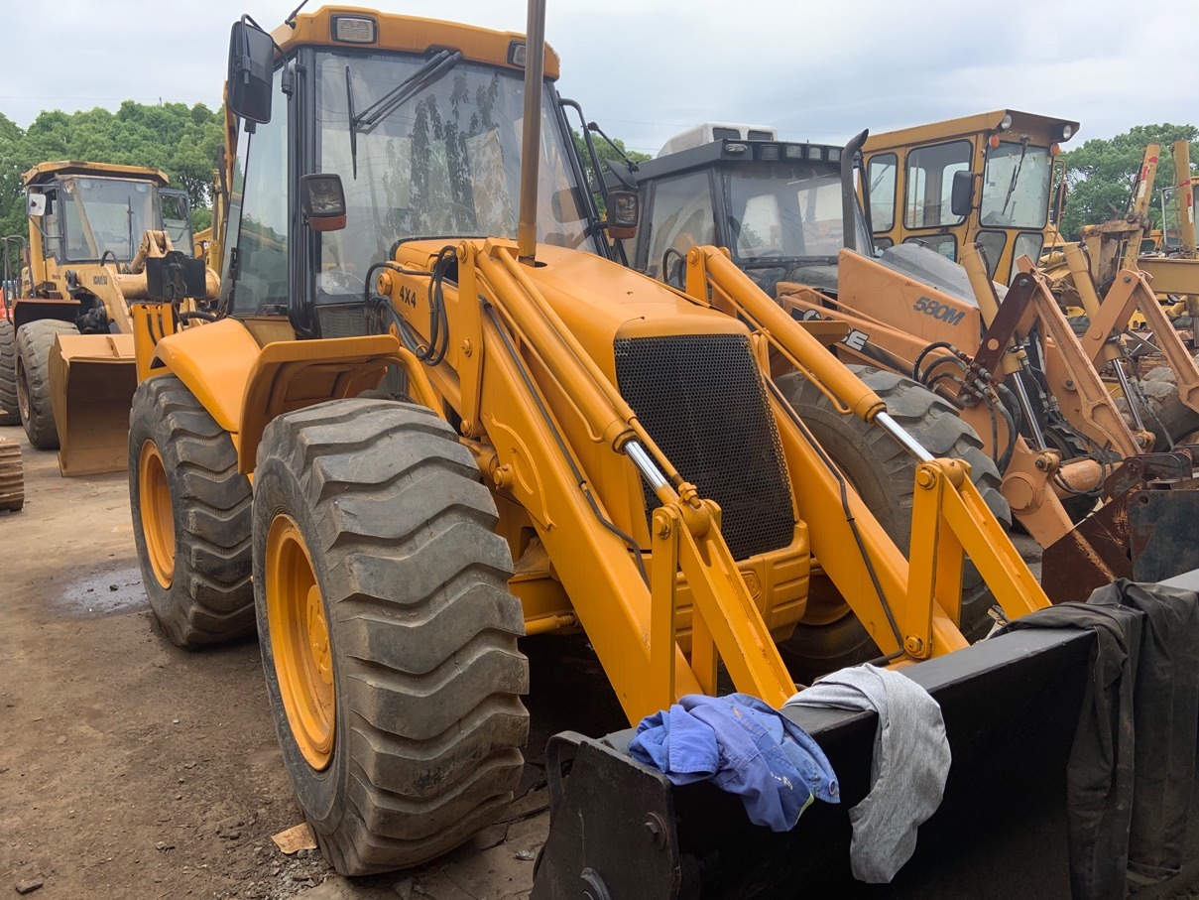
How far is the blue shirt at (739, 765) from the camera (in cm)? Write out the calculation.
Opposite edges: (657, 713), (839, 803)
Physical span ≈ 33.9 cm
Span in the image = √((839 − 657)² + (803 − 713)²) = 203 px
Focal length ≈ 960 px
Depth = focal length × physical span ÷ span in the image = 960 × 33.9 ÷ 203 = 160.3 cm
